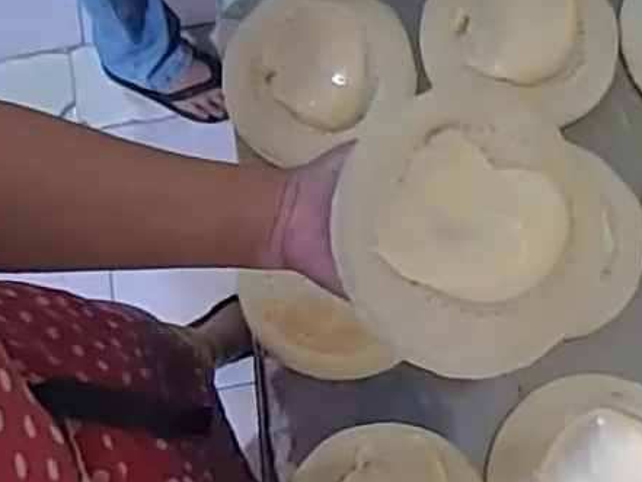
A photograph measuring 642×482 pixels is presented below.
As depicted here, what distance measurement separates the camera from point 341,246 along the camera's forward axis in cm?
41.9

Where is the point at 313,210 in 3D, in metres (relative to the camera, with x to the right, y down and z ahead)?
(-0.003, -0.015, 0.435)

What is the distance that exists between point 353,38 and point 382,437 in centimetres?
29.7

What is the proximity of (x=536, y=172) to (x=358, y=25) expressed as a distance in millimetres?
267

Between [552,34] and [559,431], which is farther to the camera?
[552,34]

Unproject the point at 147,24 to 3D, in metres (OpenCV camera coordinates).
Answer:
(-0.262, -0.332, 1.355)

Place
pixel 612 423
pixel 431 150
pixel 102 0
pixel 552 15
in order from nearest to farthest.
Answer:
1. pixel 431 150
2. pixel 612 423
3. pixel 552 15
4. pixel 102 0

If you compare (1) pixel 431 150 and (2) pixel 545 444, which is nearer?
(1) pixel 431 150

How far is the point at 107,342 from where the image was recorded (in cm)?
63.1

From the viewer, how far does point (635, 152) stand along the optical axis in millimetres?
639

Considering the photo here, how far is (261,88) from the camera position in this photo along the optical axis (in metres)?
0.66

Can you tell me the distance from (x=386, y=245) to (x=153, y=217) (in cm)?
11.7

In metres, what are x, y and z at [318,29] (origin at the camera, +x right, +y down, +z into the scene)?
(-0.001, -0.160, 0.657)

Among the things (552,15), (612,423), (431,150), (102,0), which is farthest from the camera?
(102,0)

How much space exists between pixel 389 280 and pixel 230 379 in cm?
91.0

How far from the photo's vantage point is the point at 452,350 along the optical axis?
1.371 feet

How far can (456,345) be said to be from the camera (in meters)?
0.42

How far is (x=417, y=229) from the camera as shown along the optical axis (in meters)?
0.42

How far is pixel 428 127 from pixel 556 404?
0.26 metres

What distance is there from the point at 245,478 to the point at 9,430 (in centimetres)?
52.5

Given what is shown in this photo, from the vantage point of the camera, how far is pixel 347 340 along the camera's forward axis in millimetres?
602

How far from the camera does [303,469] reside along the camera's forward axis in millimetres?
604

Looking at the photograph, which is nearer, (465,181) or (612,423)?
(465,181)
